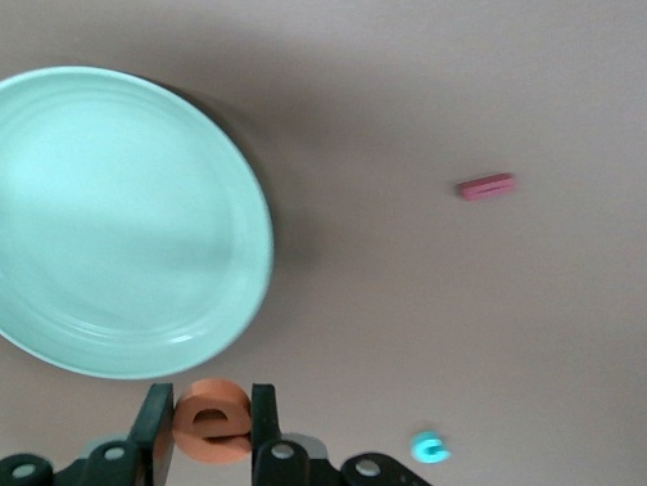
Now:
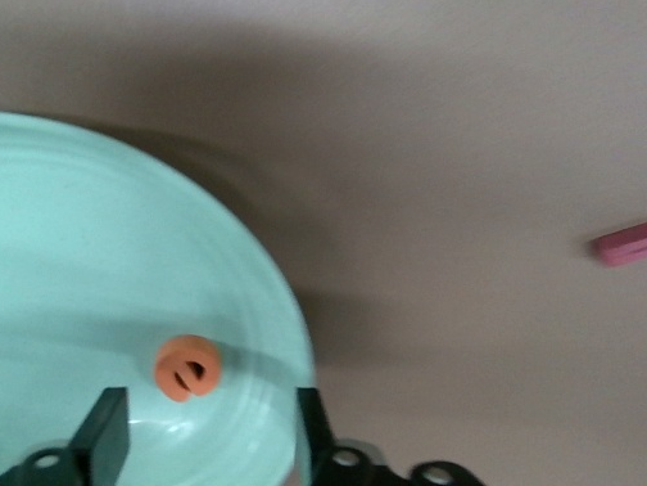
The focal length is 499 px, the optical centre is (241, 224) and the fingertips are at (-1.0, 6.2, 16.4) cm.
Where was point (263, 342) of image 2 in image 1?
[245, 241]
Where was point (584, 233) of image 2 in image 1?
[455, 178]
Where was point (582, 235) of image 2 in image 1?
[453, 179]
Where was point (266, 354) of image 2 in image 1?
[246, 251]
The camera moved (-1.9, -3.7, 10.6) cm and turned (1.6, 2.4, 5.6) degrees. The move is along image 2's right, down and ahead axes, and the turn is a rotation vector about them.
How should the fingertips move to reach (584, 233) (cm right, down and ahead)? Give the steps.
Same point in image 1: (455, 178)
Lens distortion: small
Without the rotation = (455, 178) rotated by (-1.6, -2.4, -5.6) degrees = (425, 173)
Disparity in x = 425 - 584 = -159 px
Pixels from centre = 425 - 241 = 184 px
Depth = (focal length * move right - pixels from centre * move ahead) / disparity = (499 * (-1.9) - 184 * 10.6) / (-159) = (-948.1 - 1950.4) / (-159) = -2898.5 / (-159) = 18.2 cm
Right of the camera ~ 12.7 cm
Down from the camera ~ 0.3 cm
Offset = (right, down, depth) - fingertips = (12.7, 0.3, 18.2) - (-1.0, 6.2, 16.4) = (13.7, -5.9, 1.8) cm
If I closed now, would that point be between the fingertips? no
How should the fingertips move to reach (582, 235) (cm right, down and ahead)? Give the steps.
Same point in image 1: (453, 179)
Lens distortion: small
Without the rotation = (453, 179) rotated by (-1.6, -2.4, -5.6) degrees = (424, 175)
Disparity in x = 424 - 582 = -158 px
Pixels from centre = 424 - 241 = 183 px
Depth = (focal length * move right - pixels from centre * move ahead) / disparity = (499 * (-1.9) - 183 * 10.6) / (-158) = (-948.1 - 1939.8) / (-158) = -2887.9 / (-158) = 18.3 cm
Right of the camera = (x - centre x) * depth / focal length = (582 - 241) * 18.3 / 499 = 12.5 cm
Down from the camera = (y - centre y) * depth / focal length = (235 - 224) * 18.3 / 499 = 0.4 cm
Offset = (right, down, depth) - fingertips = (12.5, 0.4, 18.3) - (-1.0, 6.2, 16.4) = (13.5, -5.8, 1.9) cm
If I closed now, would that point be between the fingertips? no
